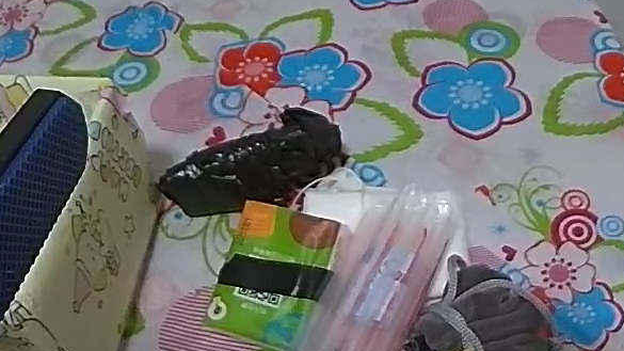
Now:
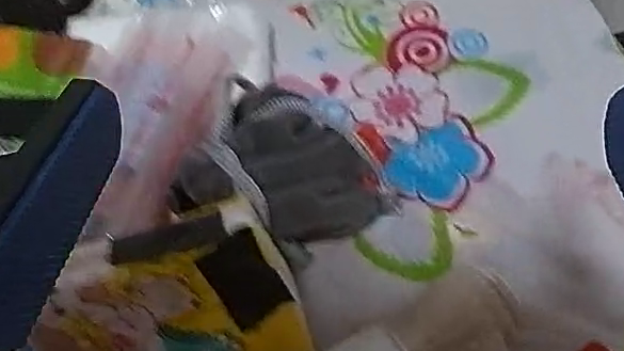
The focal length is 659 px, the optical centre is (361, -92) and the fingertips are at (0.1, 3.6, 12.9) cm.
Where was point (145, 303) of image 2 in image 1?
out of view
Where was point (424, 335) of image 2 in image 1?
out of view
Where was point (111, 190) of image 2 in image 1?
[367, 339]
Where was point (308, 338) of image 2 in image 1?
out of view
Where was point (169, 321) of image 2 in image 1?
out of view
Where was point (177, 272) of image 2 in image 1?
out of view
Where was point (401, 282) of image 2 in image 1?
out of view
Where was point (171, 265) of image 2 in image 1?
out of view
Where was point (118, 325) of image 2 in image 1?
out of view
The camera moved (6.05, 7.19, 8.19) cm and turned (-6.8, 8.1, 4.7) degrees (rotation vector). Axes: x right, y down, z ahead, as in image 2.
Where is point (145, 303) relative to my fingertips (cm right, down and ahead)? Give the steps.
In image 1: out of view, so can't triangulate
Depth ≈ 14.4 cm
Right of the camera ≈ -5.7 cm
Down from the camera ≈ 10.4 cm
Offset = (right, down, depth) - fingertips = (-5.7, 10.4, 14.4) - (0.1, 3.6, 12.9) = (-5.8, 6.8, 1.5) cm
Between the fingers? no
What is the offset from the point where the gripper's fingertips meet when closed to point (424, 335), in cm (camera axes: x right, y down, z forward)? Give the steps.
In image 1: out of view, so can't triangulate
Depth ≈ 15.3 cm
Right of the camera ≈ 1.7 cm
Down from the camera ≈ 11.8 cm
Offset = (right, down, depth) - fingertips = (1.7, 11.8, 15.3) - (0.1, 3.6, 12.9) = (1.6, 8.2, 2.4) cm
Between the fingers? no
